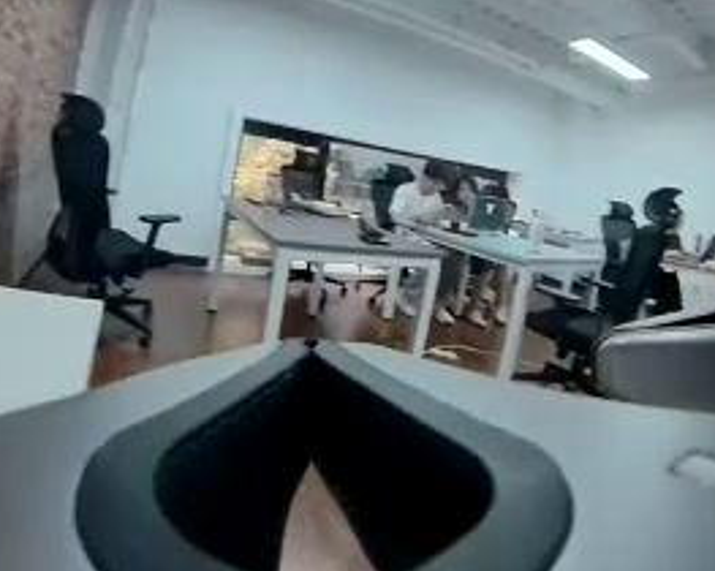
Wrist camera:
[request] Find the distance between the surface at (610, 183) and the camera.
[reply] 417 centimetres
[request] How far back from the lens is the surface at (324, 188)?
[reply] 355 centimetres
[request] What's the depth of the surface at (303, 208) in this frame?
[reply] 239 centimetres
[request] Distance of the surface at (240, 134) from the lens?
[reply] 299 centimetres
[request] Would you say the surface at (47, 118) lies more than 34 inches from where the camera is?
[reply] yes
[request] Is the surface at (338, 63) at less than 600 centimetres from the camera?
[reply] yes
